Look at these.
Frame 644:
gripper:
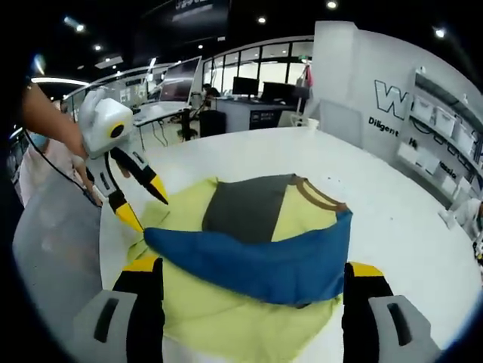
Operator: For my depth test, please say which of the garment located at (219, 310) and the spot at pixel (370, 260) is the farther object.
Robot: spot at pixel (370, 260)
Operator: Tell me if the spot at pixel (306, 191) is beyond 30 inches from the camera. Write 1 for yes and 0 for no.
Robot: 0
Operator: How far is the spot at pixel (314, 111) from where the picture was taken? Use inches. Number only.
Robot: 82.2
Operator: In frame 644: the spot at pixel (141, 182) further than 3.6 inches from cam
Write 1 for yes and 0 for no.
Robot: 1
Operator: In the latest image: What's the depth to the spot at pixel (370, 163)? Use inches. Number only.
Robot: 24.0
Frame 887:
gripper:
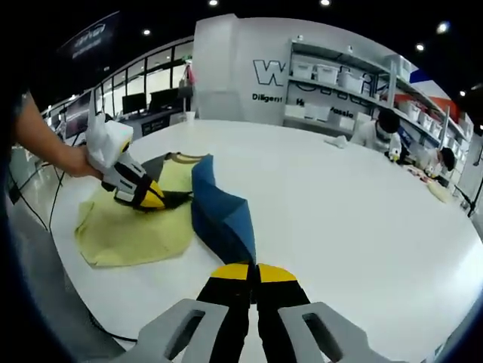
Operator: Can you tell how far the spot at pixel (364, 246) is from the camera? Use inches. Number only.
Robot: 8.8
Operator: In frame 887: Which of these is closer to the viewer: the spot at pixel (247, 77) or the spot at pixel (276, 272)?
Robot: spot at pixel (276, 272)
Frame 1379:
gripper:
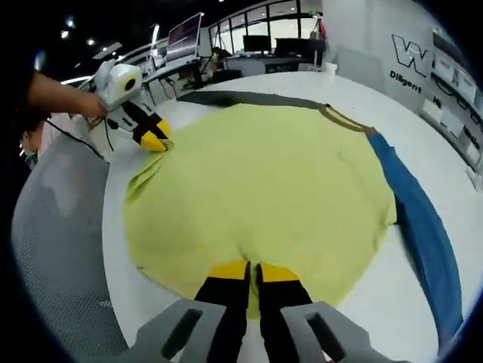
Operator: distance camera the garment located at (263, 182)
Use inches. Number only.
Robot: 6.9
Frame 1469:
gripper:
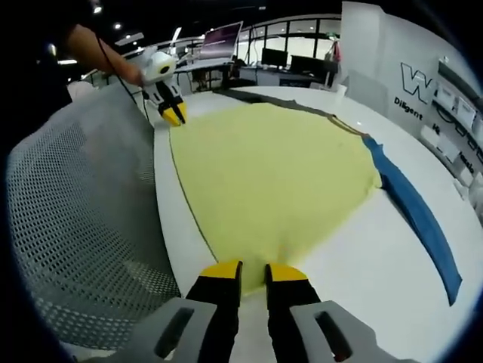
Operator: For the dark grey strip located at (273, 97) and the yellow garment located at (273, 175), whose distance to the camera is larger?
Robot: dark grey strip
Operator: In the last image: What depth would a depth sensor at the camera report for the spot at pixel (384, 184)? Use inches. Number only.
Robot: 7.5
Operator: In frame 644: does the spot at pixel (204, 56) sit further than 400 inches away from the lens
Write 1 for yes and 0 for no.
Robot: 0
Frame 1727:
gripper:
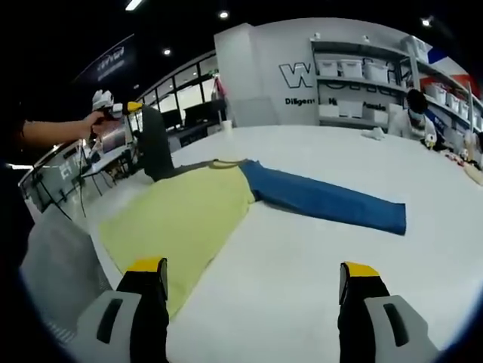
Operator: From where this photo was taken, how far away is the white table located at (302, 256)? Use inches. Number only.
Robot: 7.2
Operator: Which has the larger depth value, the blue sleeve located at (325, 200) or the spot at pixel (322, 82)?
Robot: spot at pixel (322, 82)
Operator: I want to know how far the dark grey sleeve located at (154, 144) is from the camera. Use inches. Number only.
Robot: 16.7
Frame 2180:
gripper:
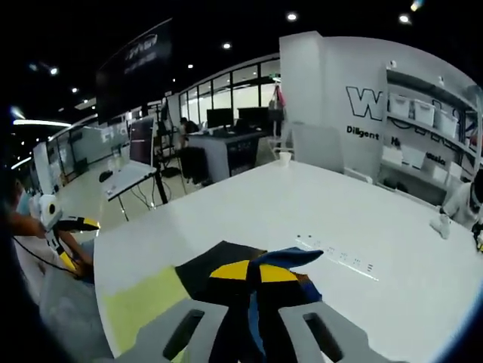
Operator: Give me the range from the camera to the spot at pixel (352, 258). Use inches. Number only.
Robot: 13.0
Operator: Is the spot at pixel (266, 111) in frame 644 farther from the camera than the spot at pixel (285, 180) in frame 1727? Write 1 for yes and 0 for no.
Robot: 1
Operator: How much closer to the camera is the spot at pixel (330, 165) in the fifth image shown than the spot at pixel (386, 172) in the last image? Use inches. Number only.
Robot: 49.6
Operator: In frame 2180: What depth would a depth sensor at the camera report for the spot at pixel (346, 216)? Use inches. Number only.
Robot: 19.1
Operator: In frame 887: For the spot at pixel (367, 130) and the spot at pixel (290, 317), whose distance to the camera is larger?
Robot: spot at pixel (367, 130)
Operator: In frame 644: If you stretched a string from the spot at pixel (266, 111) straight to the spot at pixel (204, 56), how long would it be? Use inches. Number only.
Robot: 207.9
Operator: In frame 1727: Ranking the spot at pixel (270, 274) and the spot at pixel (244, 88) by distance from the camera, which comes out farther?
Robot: spot at pixel (244, 88)
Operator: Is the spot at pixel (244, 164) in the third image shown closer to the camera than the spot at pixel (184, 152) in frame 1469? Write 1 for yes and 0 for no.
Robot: 1
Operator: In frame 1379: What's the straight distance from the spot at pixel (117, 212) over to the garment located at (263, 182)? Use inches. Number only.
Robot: 8.1
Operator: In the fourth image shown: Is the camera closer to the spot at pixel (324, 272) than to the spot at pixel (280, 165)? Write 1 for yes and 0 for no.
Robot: 1
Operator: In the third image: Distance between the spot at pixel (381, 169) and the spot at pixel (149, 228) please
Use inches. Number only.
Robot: 12.2
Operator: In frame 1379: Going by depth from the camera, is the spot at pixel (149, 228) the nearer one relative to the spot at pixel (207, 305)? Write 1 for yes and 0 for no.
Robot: 0
